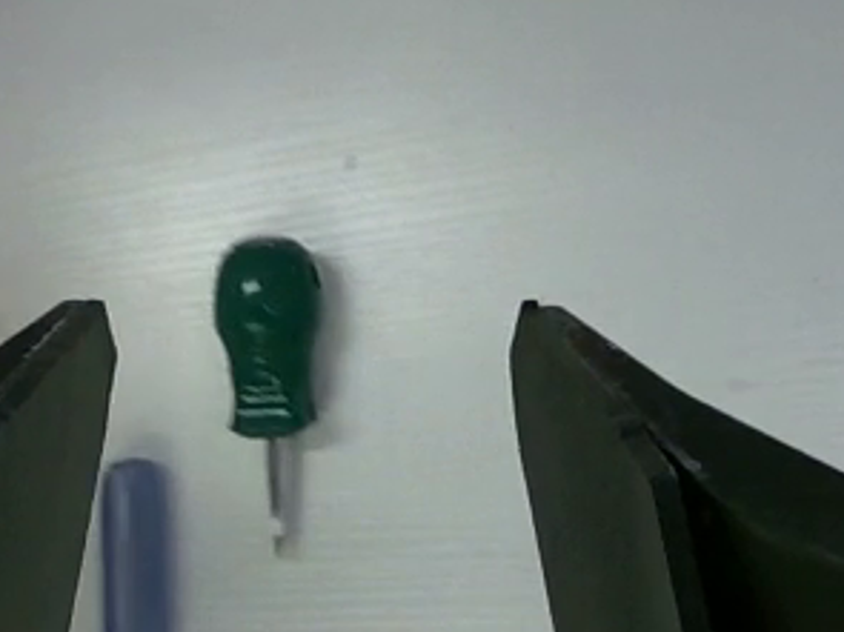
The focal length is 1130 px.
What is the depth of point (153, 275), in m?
0.378
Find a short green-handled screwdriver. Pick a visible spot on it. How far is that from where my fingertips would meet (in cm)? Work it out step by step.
Where the fingertips would meet: at (304, 327), depth: about 14.9 cm
Short green-handled screwdriver: at (267, 295), depth: about 33.6 cm
Ahead = object depth - fingertip depth = 33.6 - 14.9 = 18.7 cm
Right of the fingertips: about -1.1 cm
Down from the fingertips: about 1.7 cm
Straight-line distance = sqrt(ahead^2 + right^2 + down^2) = sqrt(18.7^2 + (-1.1)^2 + 1.7^2) = 18.8 cm
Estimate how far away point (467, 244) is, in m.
0.353
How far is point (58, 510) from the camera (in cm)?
12.2
